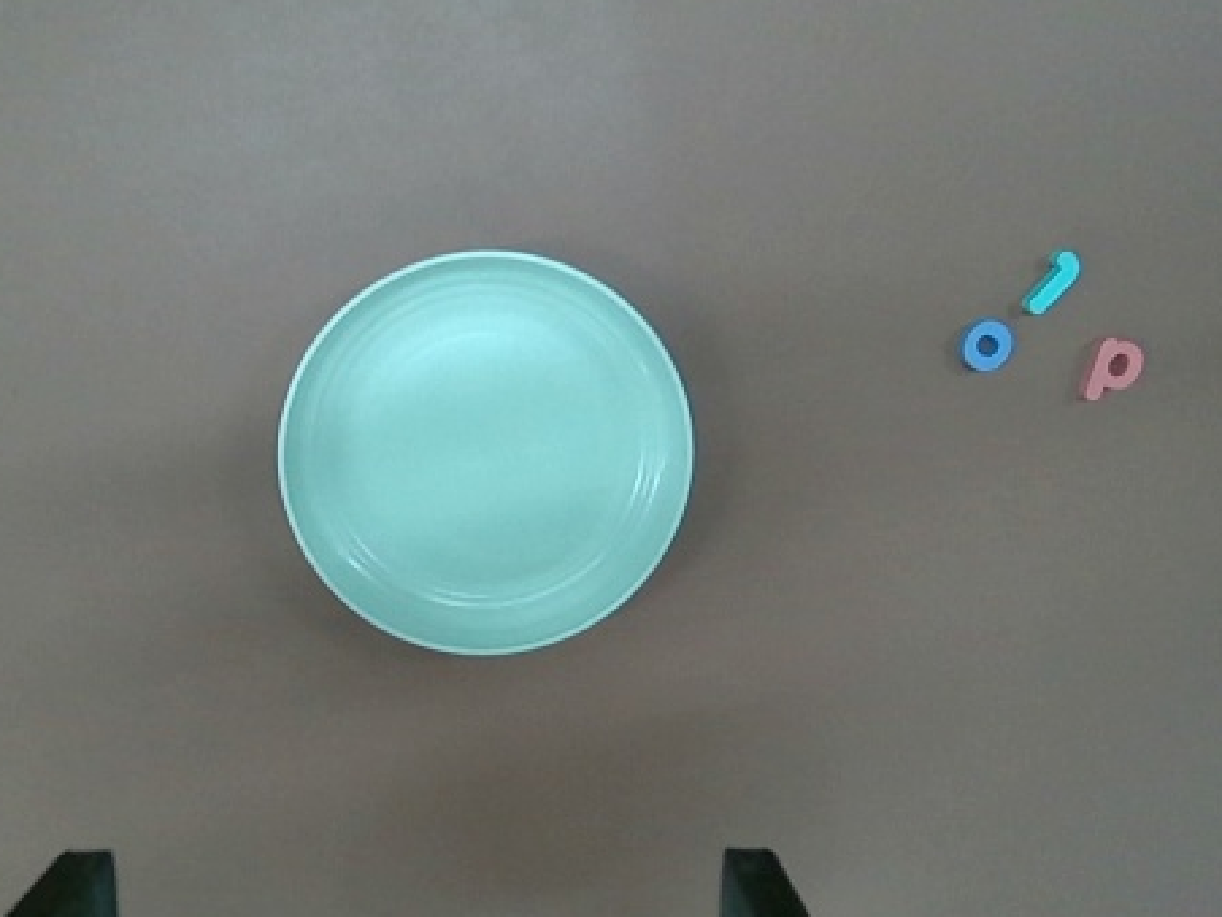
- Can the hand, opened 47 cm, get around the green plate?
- yep
